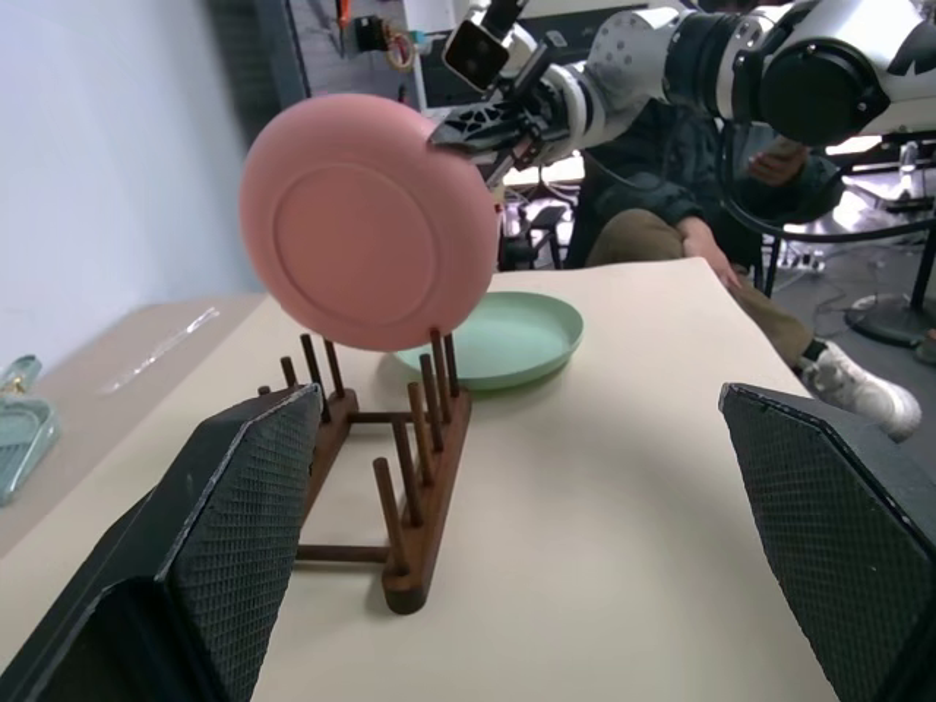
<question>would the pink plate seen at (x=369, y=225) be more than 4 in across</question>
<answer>yes</answer>
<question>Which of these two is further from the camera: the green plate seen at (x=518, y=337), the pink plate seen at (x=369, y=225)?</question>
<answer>the green plate</answer>
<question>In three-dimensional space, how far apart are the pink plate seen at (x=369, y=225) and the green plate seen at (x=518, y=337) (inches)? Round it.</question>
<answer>around 10 in</answer>
